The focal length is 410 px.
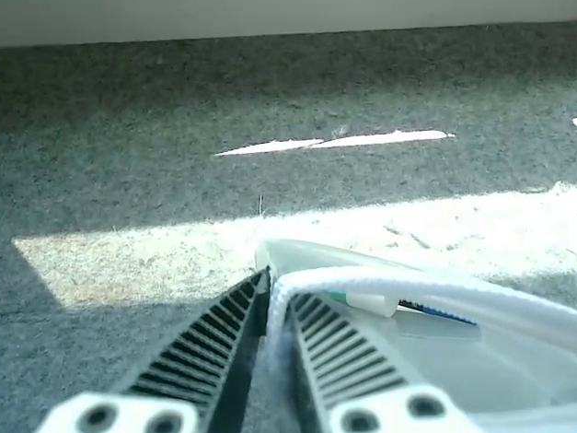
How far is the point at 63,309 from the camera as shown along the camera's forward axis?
0.947 ft

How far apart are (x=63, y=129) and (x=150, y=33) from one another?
14.4 centimetres

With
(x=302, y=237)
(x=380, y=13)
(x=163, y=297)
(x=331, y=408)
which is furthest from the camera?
(x=380, y=13)

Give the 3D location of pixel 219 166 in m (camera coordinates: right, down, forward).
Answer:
(-0.060, -0.044, 0.360)

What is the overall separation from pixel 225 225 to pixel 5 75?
0.284 metres

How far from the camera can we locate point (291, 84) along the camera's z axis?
419mm

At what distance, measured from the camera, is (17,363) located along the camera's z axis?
26.8 centimetres

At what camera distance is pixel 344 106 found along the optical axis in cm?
40.6

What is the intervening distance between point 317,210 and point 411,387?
0.865 ft

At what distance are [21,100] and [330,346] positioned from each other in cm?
41.8

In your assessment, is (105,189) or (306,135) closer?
(105,189)

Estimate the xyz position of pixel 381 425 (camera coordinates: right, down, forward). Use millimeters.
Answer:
(16, 35, 71)

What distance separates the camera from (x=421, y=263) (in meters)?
0.319

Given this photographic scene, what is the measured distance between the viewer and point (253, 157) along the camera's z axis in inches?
14.44

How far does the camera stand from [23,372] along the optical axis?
0.265m

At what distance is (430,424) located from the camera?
2.76 inches

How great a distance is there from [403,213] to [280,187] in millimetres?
104

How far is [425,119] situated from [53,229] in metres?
0.339

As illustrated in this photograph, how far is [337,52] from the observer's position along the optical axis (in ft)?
1.472

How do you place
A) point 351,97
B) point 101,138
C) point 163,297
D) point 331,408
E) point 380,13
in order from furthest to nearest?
point 380,13, point 351,97, point 101,138, point 163,297, point 331,408

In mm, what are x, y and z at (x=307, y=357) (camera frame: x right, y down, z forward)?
(4, 32, 95)

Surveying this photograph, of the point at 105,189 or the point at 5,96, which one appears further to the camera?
the point at 5,96

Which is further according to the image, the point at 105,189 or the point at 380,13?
the point at 380,13
